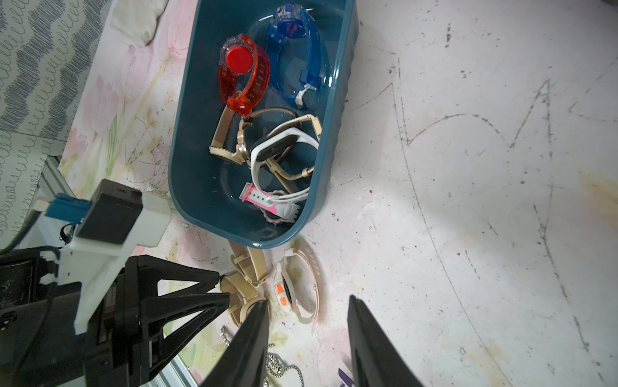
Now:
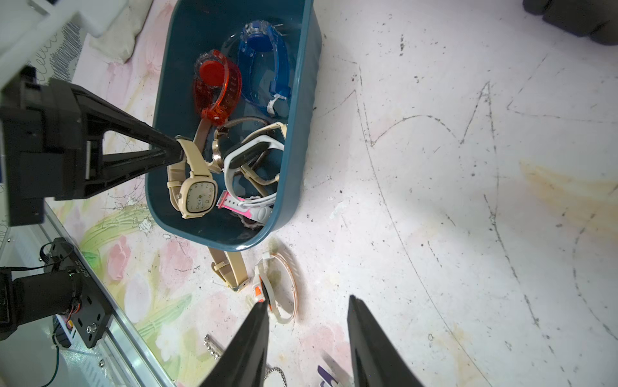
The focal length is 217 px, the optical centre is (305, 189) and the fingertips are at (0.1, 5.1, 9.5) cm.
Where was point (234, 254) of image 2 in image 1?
[255, 249]
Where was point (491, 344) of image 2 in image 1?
[531, 365]
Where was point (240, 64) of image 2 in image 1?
[268, 51]
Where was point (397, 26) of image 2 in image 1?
[444, 14]
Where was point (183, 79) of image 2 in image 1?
[209, 64]
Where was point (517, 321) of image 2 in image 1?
[563, 343]
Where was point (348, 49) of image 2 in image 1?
[387, 38]
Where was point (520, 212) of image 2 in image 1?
[575, 226]
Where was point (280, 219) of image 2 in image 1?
[309, 219]
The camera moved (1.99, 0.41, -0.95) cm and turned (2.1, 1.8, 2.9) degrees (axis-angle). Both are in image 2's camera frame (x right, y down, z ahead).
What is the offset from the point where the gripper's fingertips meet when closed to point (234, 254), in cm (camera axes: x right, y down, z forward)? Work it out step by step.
Match in image 1: (255, 249)
Lens distortion: small
With the camera's turn undone = (255, 249) rotated by (-2.1, -1.8, -2.9) degrees = (251, 261)
Shift in x = 251 − 234 = 17 px
Pixels from centre = 251 − 305 = -54 px
Depth = (focal length × move right − pixels from centre × move ahead) / shift = (217 × 1.99 − (-54) × (-0.95)) / 17 = (431.83 − 51.3) / 17 = 380.53 / 17 = 22.4 cm
Right of the camera ≈ -7.4 cm
Down from the camera ≈ 6.2 cm
Offset = (right, down, depth) − fingertips = (-7.4, 6.2, 22.4) − (0.1, 5.1, 9.5) = (-7.5, 1.1, 12.9) cm
Between the fingers? no
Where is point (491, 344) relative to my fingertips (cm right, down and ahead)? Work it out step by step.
Match in image 1: (531, 365)
Lens distortion: small
With the camera's turn undone = (531, 365) rotated by (-2.1, -1.8, -2.9) degrees = (532, 361)
Shift in x = 532 − 491 = 41 px
Pixels from centre = 532 − 305 = 227 px
Depth = (focal length × move right − pixels from centre × move ahead) / shift = (217 × 1.99 − 227 × (-0.95)) / 41 = (431.83 − (-215.65)) / 41 = 647.48 / 41 = 15.8 cm
Right of the camera ≈ 13.6 cm
Down from the camera ≈ 10.5 cm
Offset = (right, down, depth) − fingertips = (13.6, 10.5, 15.8) − (0.1, 5.1, 9.5) = (13.5, 5.4, 6.3) cm
Between the fingers? no
